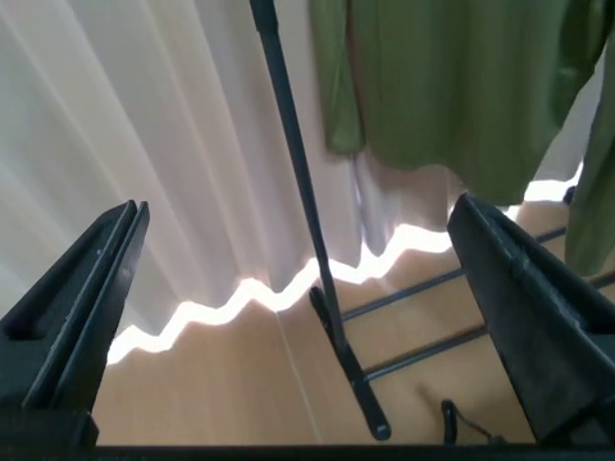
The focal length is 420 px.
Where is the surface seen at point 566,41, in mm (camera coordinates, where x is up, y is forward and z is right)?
(223, 527, 304)

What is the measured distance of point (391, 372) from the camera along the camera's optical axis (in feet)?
3.18

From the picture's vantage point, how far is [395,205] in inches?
42.52

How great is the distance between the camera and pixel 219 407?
992 millimetres

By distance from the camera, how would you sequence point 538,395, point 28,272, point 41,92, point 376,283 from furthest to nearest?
point 376,283 > point 28,272 > point 41,92 > point 538,395

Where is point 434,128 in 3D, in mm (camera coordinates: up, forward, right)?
(166, 707, 203)

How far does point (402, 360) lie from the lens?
97.6 cm

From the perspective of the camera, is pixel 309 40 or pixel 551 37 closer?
pixel 551 37

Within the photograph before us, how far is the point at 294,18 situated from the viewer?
0.69 metres

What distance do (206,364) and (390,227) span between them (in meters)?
0.59

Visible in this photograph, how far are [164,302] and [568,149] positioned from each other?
3.642 feet

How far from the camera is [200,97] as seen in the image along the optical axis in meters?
0.76

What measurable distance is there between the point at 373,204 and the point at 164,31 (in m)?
0.59

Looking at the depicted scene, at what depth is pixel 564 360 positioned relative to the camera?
105 millimetres

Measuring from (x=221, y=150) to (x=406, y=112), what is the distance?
1.196ft

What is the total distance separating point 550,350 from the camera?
10.9 cm

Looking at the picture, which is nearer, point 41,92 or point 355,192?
point 41,92

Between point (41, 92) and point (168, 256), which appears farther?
point (168, 256)

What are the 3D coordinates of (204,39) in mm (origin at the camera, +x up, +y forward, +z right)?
(311, 668, -169)

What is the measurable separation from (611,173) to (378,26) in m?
0.37

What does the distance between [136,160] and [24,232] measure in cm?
29.2

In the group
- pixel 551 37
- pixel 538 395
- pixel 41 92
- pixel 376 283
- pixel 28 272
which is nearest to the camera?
pixel 538 395

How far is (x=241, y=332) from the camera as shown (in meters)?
1.11
